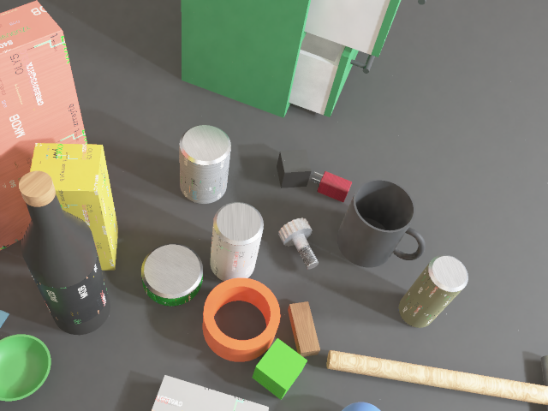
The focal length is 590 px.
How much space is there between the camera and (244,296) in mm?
829

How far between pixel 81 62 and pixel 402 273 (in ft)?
2.18

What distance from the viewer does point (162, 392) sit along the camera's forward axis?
2.403 feet

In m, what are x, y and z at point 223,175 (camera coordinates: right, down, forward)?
(-0.075, -0.044, 0.879)

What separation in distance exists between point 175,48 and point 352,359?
2.141 feet

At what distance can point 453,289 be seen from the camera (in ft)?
2.44

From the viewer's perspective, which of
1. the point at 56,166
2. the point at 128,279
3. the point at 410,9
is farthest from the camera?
the point at 410,9

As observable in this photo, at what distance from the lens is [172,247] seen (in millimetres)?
834

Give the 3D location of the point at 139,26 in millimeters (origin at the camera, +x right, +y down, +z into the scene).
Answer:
(-254, -340, 1116)

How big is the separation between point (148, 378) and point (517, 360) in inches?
20.47

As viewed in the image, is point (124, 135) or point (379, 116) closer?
point (124, 135)

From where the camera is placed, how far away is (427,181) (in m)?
1.00

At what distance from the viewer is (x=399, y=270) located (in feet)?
2.96

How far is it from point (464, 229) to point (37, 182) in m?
0.67

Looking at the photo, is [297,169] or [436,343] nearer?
[436,343]

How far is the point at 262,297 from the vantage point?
0.80 meters

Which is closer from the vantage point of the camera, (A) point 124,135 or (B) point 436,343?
(B) point 436,343

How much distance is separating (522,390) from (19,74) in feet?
2.44

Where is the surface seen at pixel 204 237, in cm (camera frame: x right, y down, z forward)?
(-10.5, 4.8, 88.9)

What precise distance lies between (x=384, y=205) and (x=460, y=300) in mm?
183

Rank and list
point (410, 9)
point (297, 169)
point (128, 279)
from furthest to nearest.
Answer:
point (410, 9) → point (297, 169) → point (128, 279)

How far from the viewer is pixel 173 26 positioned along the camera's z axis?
112.6cm

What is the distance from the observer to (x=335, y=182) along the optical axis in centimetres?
93.1
